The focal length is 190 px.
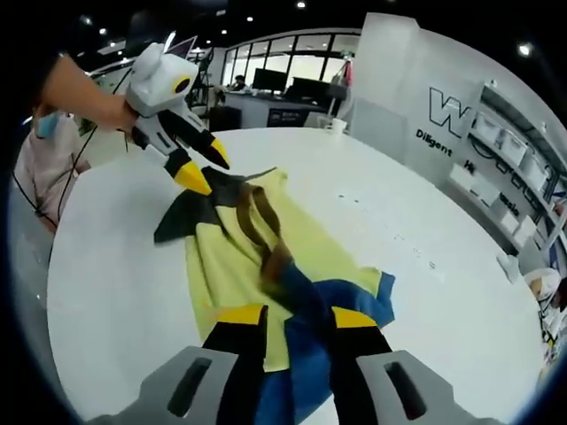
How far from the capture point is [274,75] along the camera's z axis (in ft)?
7.11

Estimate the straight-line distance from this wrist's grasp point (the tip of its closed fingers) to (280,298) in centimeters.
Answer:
5.7

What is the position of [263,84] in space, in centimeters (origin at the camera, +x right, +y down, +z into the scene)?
(-44.5, -200.8, 218.6)

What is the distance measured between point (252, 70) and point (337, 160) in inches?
213.67

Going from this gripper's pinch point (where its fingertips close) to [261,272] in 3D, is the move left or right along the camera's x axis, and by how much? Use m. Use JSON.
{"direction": "left", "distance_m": 0.047}

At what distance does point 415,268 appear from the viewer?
257 mm

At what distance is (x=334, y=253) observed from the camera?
242 mm

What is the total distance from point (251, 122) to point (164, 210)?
2.17m

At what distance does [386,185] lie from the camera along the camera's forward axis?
1.601 ft

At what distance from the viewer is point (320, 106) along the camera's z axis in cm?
209.0

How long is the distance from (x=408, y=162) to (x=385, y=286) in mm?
2431

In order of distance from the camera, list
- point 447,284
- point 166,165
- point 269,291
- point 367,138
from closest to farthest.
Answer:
point 166,165
point 269,291
point 447,284
point 367,138

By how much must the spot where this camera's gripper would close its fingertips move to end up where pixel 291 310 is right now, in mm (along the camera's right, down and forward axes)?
(-14, 30, 38)

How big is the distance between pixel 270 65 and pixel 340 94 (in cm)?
302.0

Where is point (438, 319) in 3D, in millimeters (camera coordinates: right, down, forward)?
(213, 144, 186)

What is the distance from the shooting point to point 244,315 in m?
0.09

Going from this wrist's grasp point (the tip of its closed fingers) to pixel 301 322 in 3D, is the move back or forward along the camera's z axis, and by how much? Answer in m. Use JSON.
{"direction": "forward", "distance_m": 0.023}

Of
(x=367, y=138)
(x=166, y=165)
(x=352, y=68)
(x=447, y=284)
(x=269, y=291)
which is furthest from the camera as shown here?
(x=352, y=68)

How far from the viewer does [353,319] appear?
0.08 m

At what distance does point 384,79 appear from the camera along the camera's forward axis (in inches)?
64.88

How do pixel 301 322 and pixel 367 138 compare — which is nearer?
pixel 301 322

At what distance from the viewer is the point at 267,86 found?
7.339ft

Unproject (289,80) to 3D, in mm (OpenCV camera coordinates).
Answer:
(-104, -3116, 3271)

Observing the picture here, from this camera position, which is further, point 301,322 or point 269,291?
point 269,291

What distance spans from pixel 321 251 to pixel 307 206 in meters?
0.10

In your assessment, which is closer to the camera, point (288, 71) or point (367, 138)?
point (367, 138)

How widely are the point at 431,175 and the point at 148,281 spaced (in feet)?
8.57
